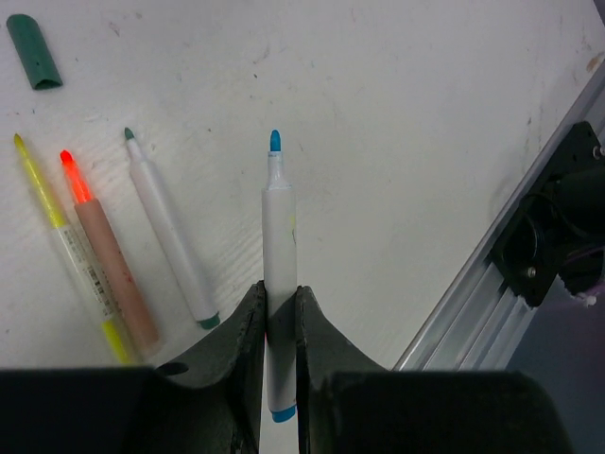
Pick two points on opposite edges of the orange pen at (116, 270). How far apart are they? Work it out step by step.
Physical size: about 10.6 cm
Endpoints: (63, 152), (153, 352)
Size in pixels = sqrt((153 - 63)^2 + (352 - 152)^2) = 219 px
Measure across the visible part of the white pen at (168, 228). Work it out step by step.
Physical size: about 1.3 cm
Endpoints: (156, 234), (180, 223)
Size in pixels = sqrt((180 - 156)^2 + (234 - 223)^2) = 26 px
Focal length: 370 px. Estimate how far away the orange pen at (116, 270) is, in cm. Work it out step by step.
Depth = focal length * physical size / size in pixels = 370 * 10.6 / 219 = 17.9 cm
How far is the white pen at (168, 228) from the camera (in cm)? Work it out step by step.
Depth = focal length * physical size / size in pixels = 370 * 1.3 / 26 = 18.5 cm
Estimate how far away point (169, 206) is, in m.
0.195
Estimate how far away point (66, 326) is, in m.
0.172
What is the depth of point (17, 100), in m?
0.168
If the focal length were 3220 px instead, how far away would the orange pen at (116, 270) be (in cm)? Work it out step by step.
Depth = focal length * physical size / size in pixels = 3220 * 10.6 / 219 = 155.9 cm
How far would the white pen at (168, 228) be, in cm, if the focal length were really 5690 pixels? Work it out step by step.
Depth = focal length * physical size / size in pixels = 5690 * 1.3 / 26 = 284.5 cm
